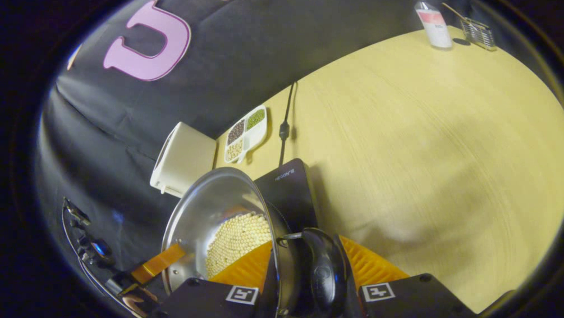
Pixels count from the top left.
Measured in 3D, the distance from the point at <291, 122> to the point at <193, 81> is 32.0 cm.
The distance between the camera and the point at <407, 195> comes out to 18.1 cm.
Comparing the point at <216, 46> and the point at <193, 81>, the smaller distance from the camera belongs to the point at <216, 46>.
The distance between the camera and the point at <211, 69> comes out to 40.6 cm.
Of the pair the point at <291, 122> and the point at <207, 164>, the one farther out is the point at <207, 164>.
